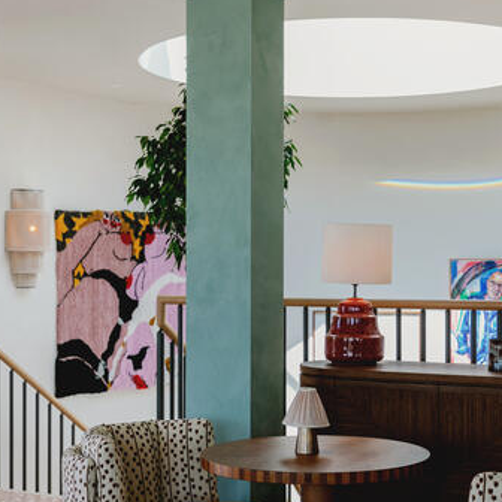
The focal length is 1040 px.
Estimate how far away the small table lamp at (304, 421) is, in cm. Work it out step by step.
Opposite edges: (294, 395), (318, 452)
True size ≈ 25.4 cm
Size in pixels = sqrt((318 - 294)^2 + (452 - 395)^2) = 62 px
Distance = focal length * true size / size in pixels = 1040 * 25.4 / 62 = 426.1 cm
